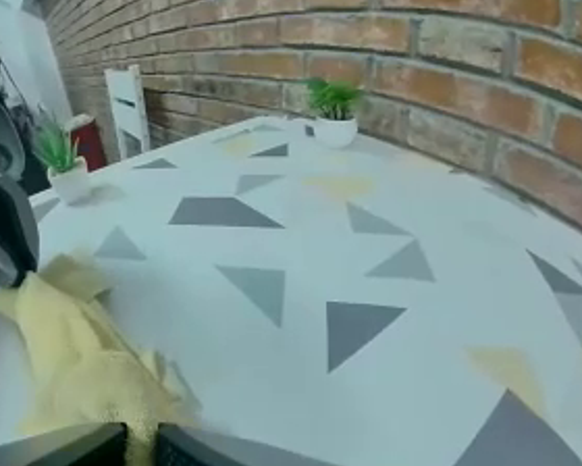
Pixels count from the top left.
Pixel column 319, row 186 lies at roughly 383 mm from the camera.
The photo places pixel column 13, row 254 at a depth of 155 mm.
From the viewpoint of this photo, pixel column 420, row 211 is 350 mm away.
